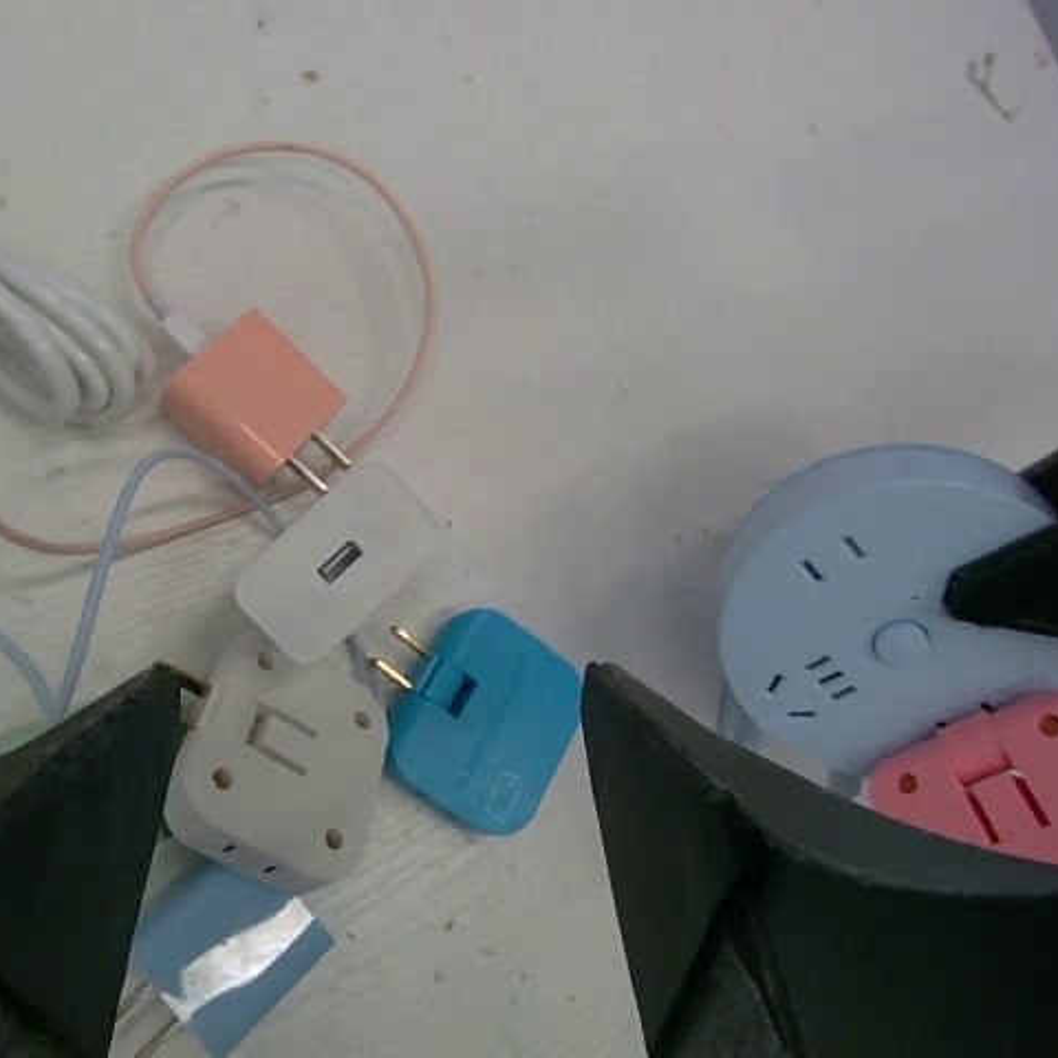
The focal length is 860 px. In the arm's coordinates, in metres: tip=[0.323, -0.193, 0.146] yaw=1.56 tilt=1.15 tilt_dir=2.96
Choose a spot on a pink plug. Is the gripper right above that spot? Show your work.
Pink plug: at (1001, 770)
Where the gripper would land: (270, 717)
Error right in the image ≈ 0.177 m
Error up in the image ≈ -0.015 m
Image right, in the arm's axes = (cos(yaw), sin(yaw)) = (cos(1.56), sin(1.56)) = (0.011, 1.000)
Image up, in the arm's axes = (-sin(yaw), cos(yaw)) = (-1.000, 0.011)
Move = error right × image right + error up × image up = 0.177 × (0.011, 1.000) + (-0.015) × (-1.000, 0.011) = (0.017, 0.177) m
Target = tip + move = (0.323, -0.193) + (0.017, 0.177) = (0.340, -0.016) m
Distance to move = √(0.017² + 0.177²) = 0.178 m
Lined up (within 0.02 m)? 0.178 ≥ 0.02, so no
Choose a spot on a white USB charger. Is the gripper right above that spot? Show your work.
White USB charger: at (340, 569)
Where the gripper would land: (270, 717)
Error right in the image ≈ 0.012 m
Error up in the image ≈ 0.037 m
Image right, in the arm's axes = (cos(yaw), sin(yaw)) = (cos(1.56), sin(1.56)) = (0.011, 1.000)
Image up, in the arm's axes = (-sin(yaw), cos(yaw)) = (-1.000, 0.011)
Move = error right × image right + error up × image up = 0.012 × (0.011, 1.000) + 0.037 × (-1.000, 0.011) = (-0.037, 0.012) m
Target = tip + move = (0.323, -0.193) + (-0.037, 0.012) = (0.286, -0.181) m
Distance to move = √((-0.037)² + 0.012²) = 0.039 m
Lined up (within 0.02 m)? 0.039 ≥ 0.02, so no
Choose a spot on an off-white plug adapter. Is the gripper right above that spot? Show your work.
Off-white plug adapter: at (274, 761)
Where the gripper would land: (270, 717)
Error right in the image ≈ 0.001 m
Error up in the image ≈ -0.011 m
Image right, in the arm's axes = (cos(yaw), sin(yaw)) = (cos(1.56), sin(1.56)) = (0.011, 1.000)
Image up, in the arm's axes = (-sin(yaw), cos(yaw)) = (-1.000, 0.011)
Move = error right × image right + error up × image up = 0.001 × (0.011, 1.000) + (-0.011) × (-1.000, 0.011) = (0.011, 0.001) m
Target = tip + move = (0.323, -0.193) + (0.011, 0.001) = (0.334, -0.192) m
Distance to move = √(0.011² + 0.001²) = 0.011 m
Lined up (within 0.02 m)? 0.011 < 0.02, so yes
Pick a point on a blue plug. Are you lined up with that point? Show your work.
Blue plug: at (479, 717)
Where the gripper would land: (270, 717)
Error right in the image ≈ 0.071 m
Error up in the image ≈ 0.004 m
Image right, in the arm's axes = (cos(yaw), sin(yaw)) = (cos(1.56), sin(1.56)) = (0.011, 1.000)
Image up, in the arm's axes = (-sin(yaw), cos(yaw)) = (-1.000, 0.011)
Move = error right × image right + error up × image up = 0.071 × (0.011, 1.000) + 0.004 × (-1.000, 0.011) = (-0.003, 0.071) m
Target = tip + move = (0.323, -0.193) + (-0.003, 0.071) = (0.320, -0.122) m
Distance to move = √((-0.003)² + 0.071²) = 0.071 m
Lined up (within 0.02 m)? 0.071 ≥ 0.02, so no
